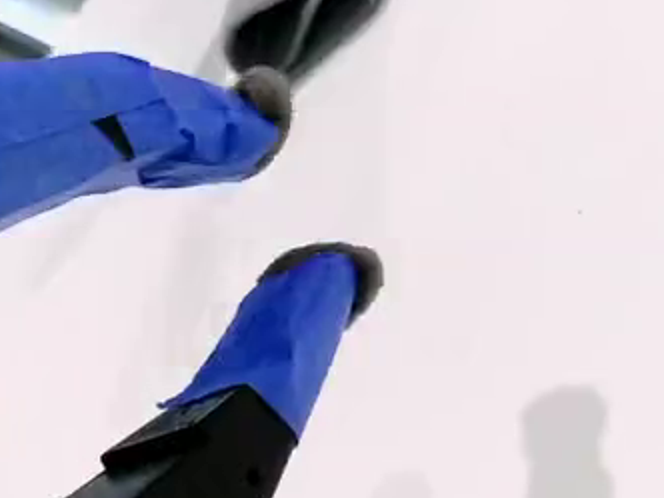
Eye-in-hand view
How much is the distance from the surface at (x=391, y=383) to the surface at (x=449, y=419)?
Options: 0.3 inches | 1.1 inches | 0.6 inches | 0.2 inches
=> 1.1 inches
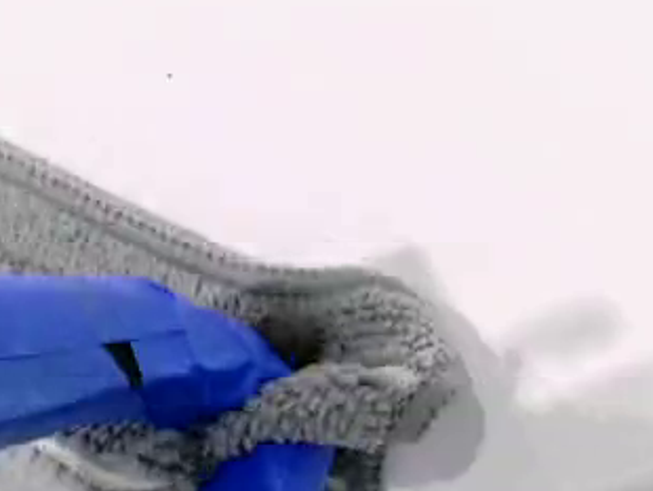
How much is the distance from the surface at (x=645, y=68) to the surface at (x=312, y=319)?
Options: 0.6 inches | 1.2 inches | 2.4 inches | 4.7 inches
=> 2.4 inches
